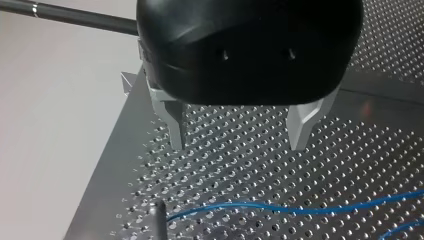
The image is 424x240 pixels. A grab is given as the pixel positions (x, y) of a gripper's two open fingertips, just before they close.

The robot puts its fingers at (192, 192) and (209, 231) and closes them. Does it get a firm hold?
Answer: Yes

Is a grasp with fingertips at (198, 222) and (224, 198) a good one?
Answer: No

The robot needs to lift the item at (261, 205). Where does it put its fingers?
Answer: [[207, 193], [216, 227]]

